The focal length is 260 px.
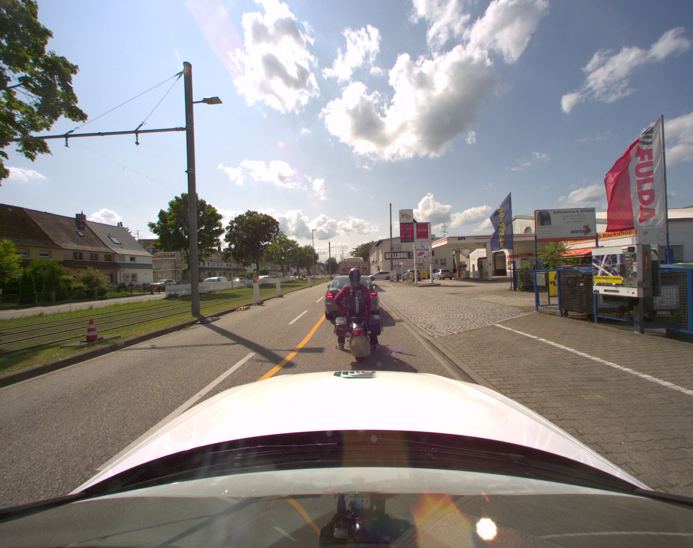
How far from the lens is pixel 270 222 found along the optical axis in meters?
40.2

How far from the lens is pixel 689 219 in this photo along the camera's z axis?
20018 mm

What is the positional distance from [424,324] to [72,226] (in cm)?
4804

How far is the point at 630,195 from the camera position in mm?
8702

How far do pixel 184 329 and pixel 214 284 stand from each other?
21796mm

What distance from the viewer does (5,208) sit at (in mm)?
28298

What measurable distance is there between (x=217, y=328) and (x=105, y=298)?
81.8 ft

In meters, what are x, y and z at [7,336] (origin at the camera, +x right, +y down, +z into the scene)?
(-10.76, 1.98, 8.11)

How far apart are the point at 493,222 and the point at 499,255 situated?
2759 centimetres

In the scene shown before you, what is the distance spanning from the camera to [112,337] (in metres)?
6.46

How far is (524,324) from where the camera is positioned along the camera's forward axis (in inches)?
260

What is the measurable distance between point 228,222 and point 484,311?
41079 millimetres

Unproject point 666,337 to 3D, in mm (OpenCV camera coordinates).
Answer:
(5780, 1185, 4760)

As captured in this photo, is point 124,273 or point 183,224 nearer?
point 183,224

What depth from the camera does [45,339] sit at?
24.5 feet

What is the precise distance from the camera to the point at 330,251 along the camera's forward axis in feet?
231

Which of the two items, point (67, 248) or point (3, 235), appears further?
point (67, 248)

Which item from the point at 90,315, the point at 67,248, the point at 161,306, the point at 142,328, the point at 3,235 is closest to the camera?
the point at 142,328

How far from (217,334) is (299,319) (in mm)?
2558

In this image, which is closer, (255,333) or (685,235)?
(255,333)

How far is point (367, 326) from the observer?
459cm

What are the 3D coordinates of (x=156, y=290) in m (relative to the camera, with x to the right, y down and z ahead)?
(-26.19, 2.42, 34.76)

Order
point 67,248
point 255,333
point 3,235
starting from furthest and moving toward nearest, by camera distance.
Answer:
1. point 67,248
2. point 3,235
3. point 255,333
